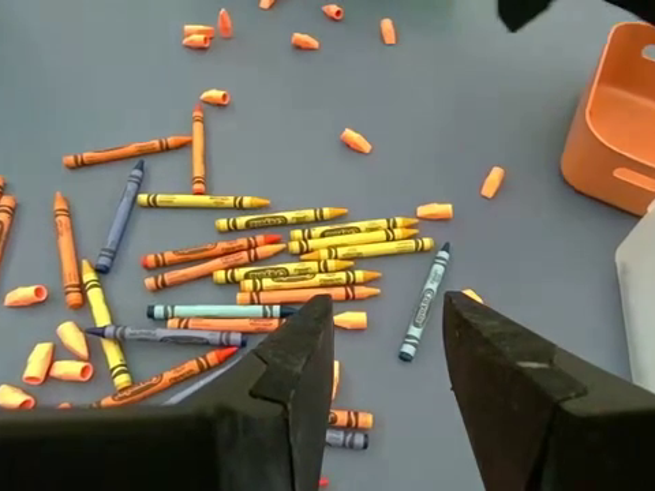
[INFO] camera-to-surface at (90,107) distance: 0.363 m
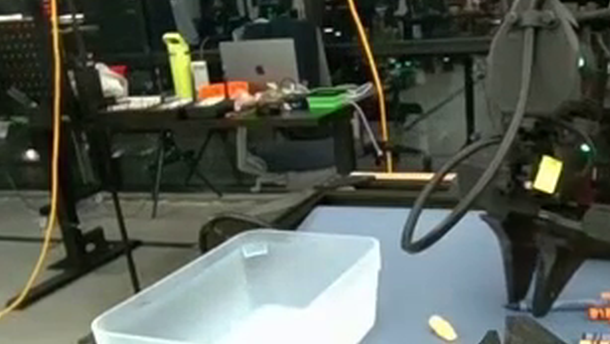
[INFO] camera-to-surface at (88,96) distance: 2.425 m
